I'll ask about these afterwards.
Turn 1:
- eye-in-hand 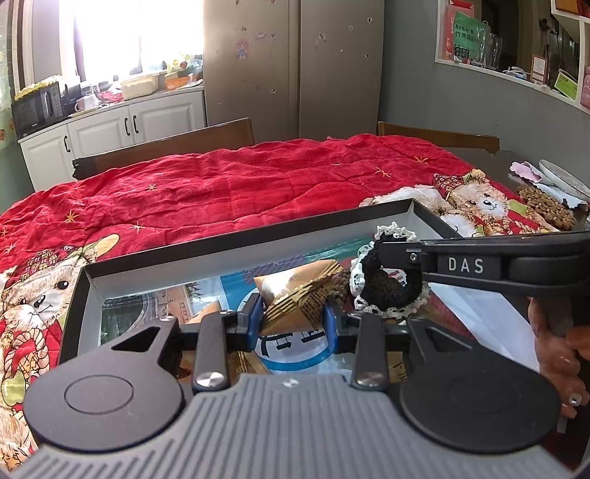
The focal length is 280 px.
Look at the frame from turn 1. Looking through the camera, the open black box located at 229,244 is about 21.7 cm away.
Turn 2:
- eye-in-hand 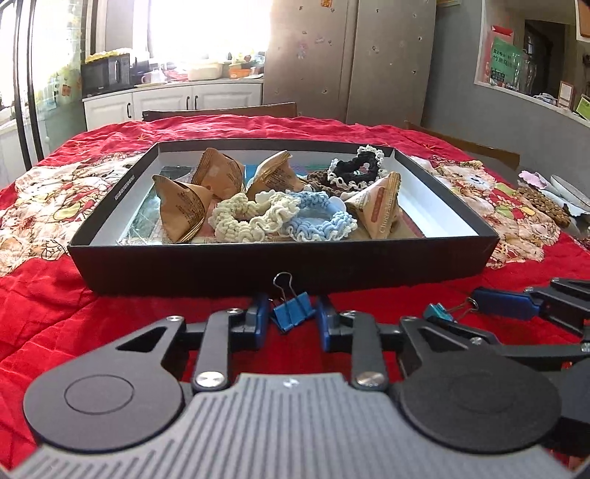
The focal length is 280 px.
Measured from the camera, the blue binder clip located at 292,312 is 14.6 cm away.
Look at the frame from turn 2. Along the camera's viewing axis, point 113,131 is 49.4 cm out.
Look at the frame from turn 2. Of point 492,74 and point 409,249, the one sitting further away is point 492,74.
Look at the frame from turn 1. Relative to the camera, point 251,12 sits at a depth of 91.5 cm.
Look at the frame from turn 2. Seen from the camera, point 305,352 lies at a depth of 14.1 cm.
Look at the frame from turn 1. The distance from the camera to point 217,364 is 6.9 cm.
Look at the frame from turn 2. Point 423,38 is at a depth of 110.4 cm.
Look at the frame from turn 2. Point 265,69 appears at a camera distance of 120.4 cm.
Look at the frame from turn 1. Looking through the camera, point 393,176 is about 39.3 cm away.
